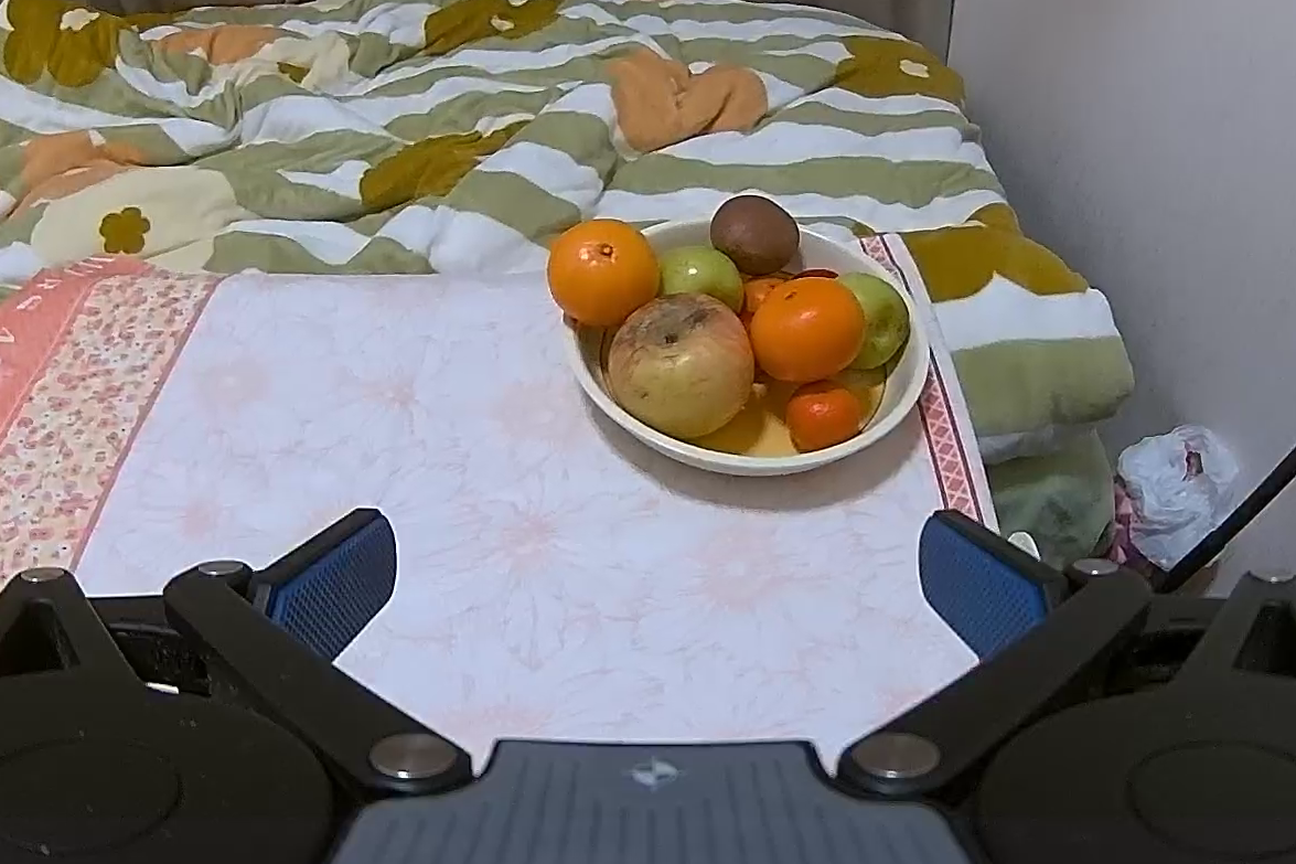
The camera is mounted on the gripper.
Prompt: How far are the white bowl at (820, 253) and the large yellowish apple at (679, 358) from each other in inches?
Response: 6.5 inches

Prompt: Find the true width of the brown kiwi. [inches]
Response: 2.0 inches

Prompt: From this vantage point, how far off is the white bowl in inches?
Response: 20.0 inches

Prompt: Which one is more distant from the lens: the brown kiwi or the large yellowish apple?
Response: the brown kiwi

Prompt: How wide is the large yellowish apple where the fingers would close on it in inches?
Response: 2.8 inches

